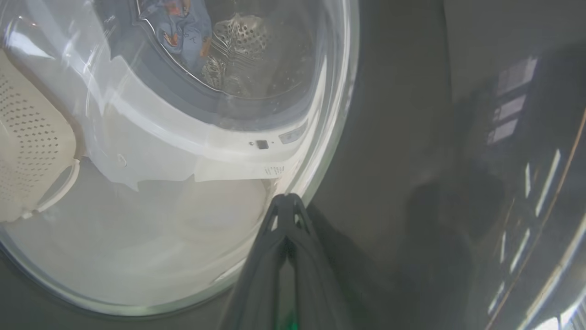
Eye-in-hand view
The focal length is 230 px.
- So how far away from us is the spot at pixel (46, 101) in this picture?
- Around 332 mm.
